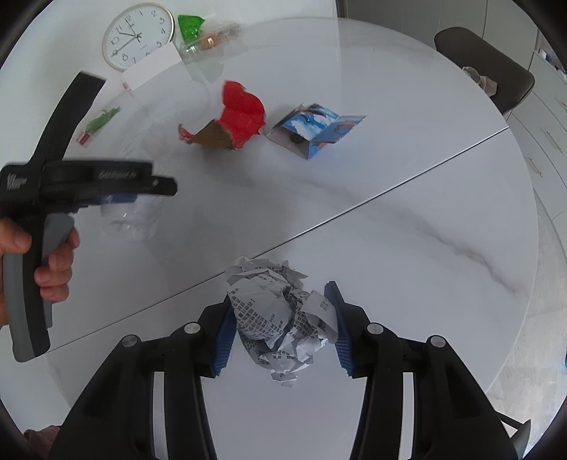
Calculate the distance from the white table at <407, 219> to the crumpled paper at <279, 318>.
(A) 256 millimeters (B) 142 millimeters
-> B
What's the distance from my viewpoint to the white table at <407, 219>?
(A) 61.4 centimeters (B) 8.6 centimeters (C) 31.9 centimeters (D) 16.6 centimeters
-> D
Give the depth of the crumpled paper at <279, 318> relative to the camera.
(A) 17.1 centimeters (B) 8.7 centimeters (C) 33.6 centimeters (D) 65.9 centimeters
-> B
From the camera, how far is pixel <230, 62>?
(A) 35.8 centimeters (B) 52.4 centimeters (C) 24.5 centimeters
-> A
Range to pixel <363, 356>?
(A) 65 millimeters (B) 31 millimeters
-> A
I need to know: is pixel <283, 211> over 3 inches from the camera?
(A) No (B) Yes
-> B
